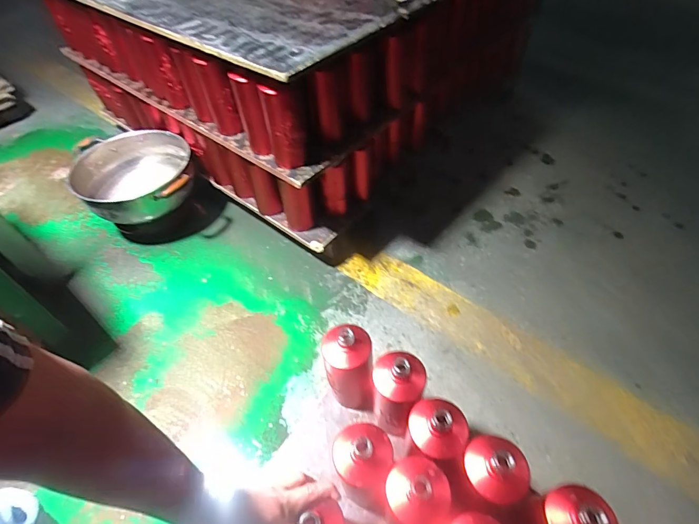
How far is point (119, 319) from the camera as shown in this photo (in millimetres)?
1001

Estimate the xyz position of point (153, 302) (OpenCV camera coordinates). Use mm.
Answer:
(-520, 107, 1038)

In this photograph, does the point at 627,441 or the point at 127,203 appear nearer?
the point at 627,441

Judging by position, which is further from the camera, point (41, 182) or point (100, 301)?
point (41, 182)

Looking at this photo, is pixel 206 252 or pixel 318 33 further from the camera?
pixel 206 252

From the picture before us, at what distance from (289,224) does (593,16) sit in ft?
4.16

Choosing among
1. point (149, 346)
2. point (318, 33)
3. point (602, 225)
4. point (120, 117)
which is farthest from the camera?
point (120, 117)

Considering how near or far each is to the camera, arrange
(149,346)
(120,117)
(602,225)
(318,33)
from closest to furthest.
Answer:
(318,33) → (149,346) → (602,225) → (120,117)

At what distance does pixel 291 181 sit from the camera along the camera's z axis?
33.03 inches

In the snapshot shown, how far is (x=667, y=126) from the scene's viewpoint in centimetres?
124.7

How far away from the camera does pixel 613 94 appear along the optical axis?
1366mm

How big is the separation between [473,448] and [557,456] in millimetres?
353

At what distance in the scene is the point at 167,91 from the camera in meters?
1.01

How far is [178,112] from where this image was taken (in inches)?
39.67

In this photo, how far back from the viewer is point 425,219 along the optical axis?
1145 millimetres

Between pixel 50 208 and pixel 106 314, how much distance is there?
1.794 feet

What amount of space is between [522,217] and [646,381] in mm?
529

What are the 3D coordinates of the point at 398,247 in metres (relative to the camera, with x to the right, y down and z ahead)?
(0.140, -0.042, 1.125)

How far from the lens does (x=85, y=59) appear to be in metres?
1.20

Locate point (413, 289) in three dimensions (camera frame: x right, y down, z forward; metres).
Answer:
(0.169, 0.072, 1.035)

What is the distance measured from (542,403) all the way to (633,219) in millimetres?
646

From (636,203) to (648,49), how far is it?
0.57 m

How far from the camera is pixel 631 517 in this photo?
73.6 centimetres
